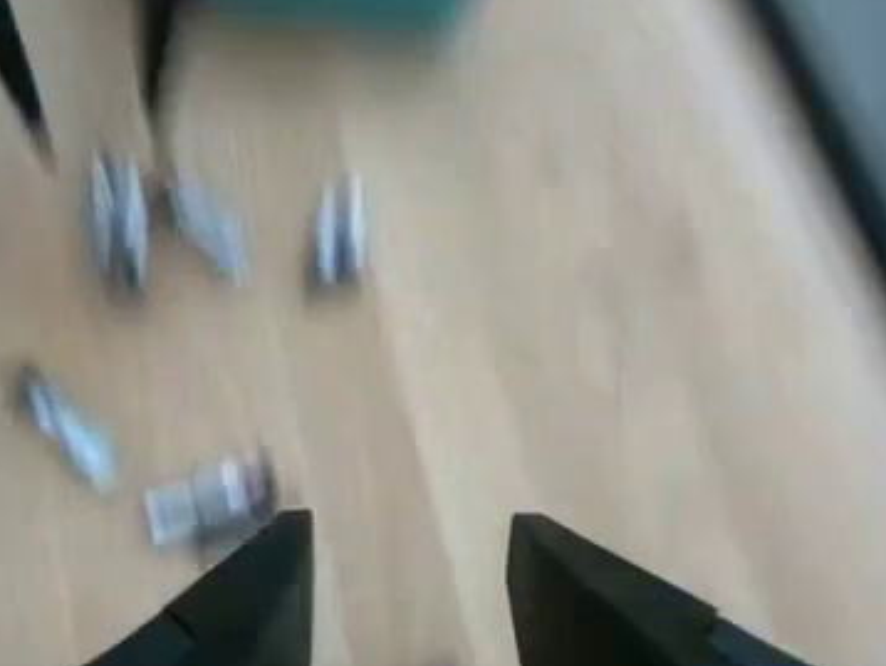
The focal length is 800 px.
Which way is the small battery from the gripper, left or right? left
Is the gripper going to be short of the small battery even after moving 0.08 m in the direction it points? Write 1 for yes and 0 for no. 1
